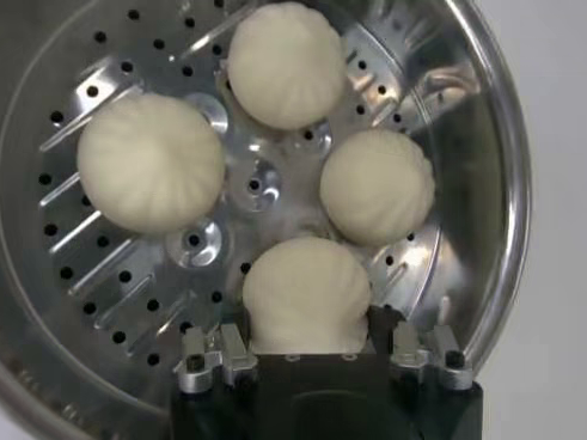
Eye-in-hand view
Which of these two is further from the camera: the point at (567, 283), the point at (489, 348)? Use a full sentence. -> Of the point at (567, 283) and the point at (489, 348), the more remote from the camera is the point at (567, 283).
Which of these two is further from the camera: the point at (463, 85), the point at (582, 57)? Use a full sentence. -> Of the point at (463, 85) and the point at (582, 57), the more remote from the camera is the point at (582, 57).
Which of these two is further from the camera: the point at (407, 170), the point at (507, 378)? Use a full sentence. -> Of the point at (407, 170) and the point at (507, 378), the more remote from the camera is the point at (507, 378).
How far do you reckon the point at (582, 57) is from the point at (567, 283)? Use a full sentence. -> distance from the point at (582, 57) to the point at (567, 283) is roughly 8.6 inches
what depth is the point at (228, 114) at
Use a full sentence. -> The z-distance from the camera to the point at (228, 114) is 9.9 inches.
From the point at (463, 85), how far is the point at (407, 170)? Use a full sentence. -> The Euclidean distance from the point at (463, 85) to the point at (407, 170) measures 2.9 inches.
